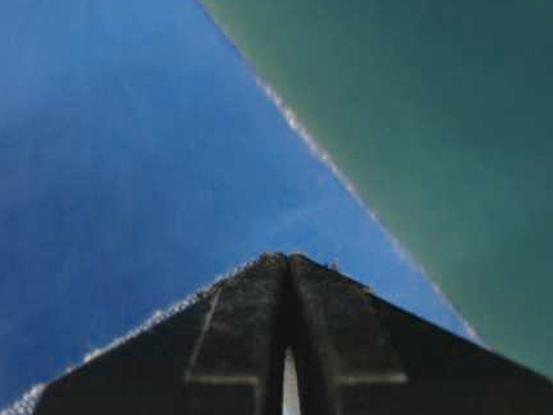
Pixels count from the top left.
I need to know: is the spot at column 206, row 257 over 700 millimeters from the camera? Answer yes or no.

No

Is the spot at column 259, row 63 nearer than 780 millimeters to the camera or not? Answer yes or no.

Yes

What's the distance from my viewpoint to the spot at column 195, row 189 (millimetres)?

The depth is 345 millimeters.

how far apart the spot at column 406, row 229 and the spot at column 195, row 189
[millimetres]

Best guess: 88 millimeters.

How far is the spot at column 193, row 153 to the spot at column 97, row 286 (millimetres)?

It's about 68 millimeters.

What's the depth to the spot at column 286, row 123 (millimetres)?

Maybe 359 millimeters.

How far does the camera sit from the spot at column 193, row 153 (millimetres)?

Somewhere near 350 millimeters.

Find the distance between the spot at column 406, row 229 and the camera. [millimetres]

347 millimeters from the camera.

